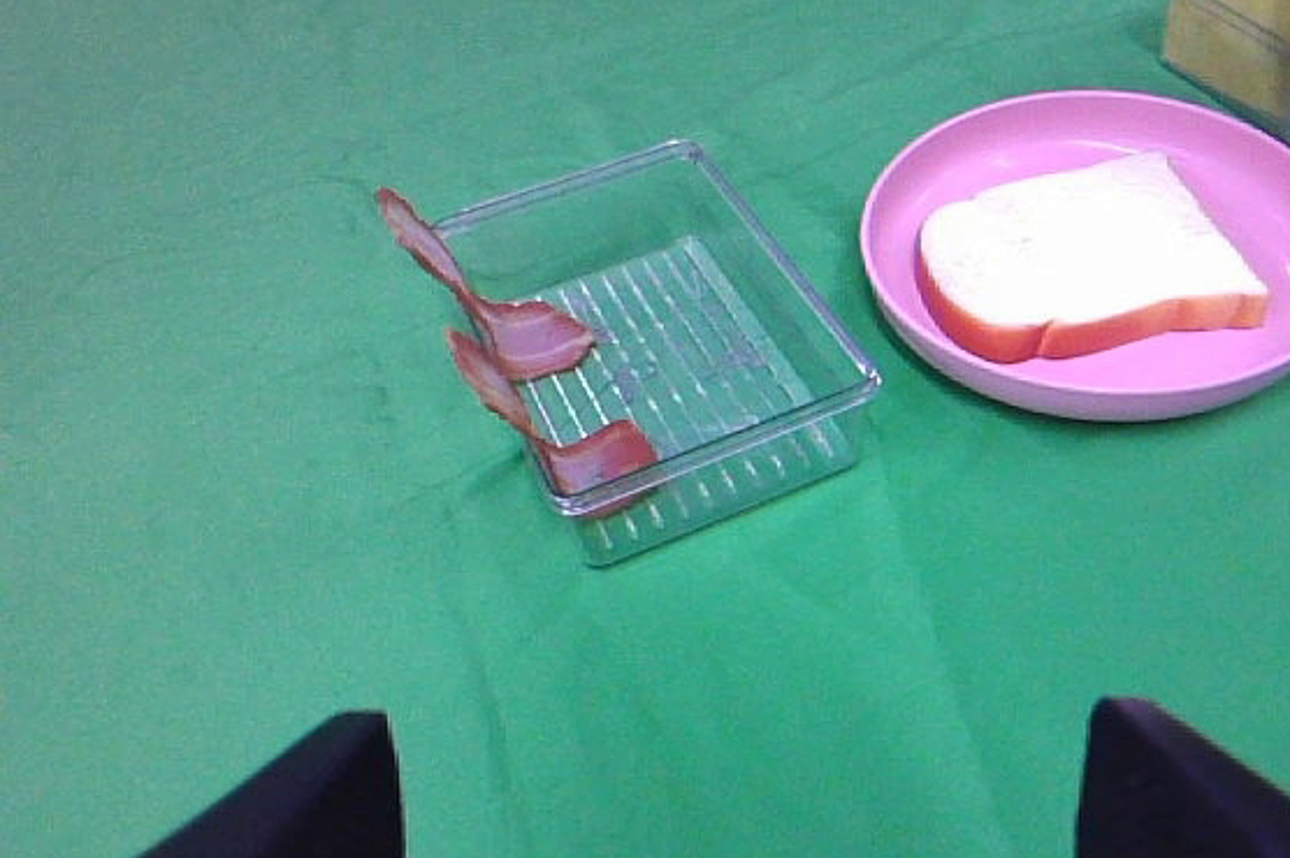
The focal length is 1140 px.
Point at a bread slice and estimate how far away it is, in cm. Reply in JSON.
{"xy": [1089, 258], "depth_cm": 50.0}
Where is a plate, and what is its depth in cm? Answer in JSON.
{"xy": [1274, 205], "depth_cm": 52.7}
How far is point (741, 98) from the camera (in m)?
0.653
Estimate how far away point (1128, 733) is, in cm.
10.8
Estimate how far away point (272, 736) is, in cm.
40.9
